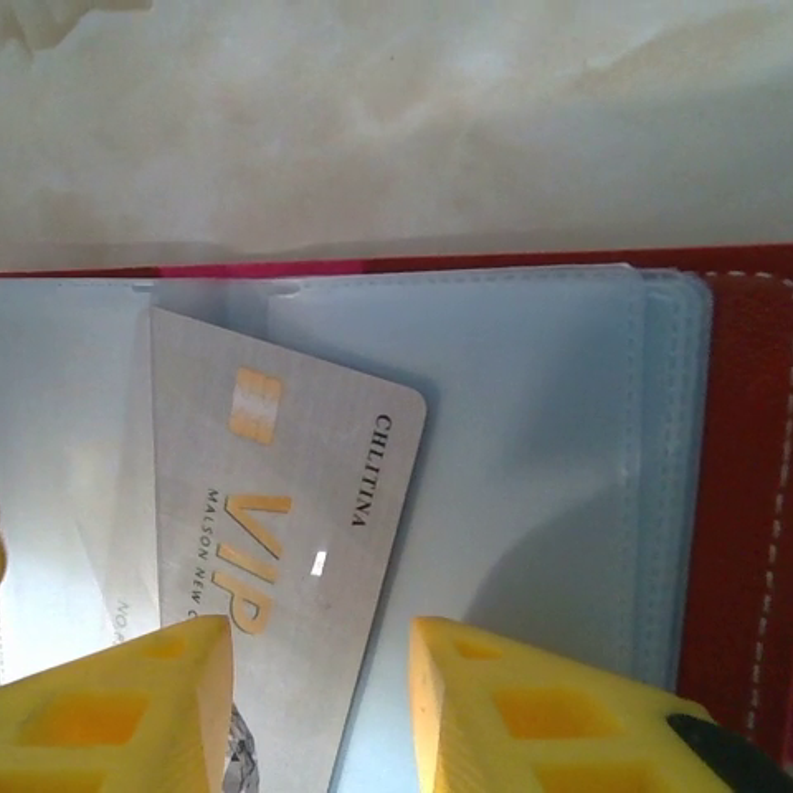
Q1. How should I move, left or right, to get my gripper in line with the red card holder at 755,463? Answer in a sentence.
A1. That's right.

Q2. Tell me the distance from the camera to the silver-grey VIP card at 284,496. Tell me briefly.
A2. Maybe 10.3 centimetres.

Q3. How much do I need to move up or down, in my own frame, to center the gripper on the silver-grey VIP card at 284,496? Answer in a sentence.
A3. Move 1.4 centimetres up.

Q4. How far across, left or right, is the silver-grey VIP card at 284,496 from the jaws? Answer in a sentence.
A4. It's 0.6 centimetres left.

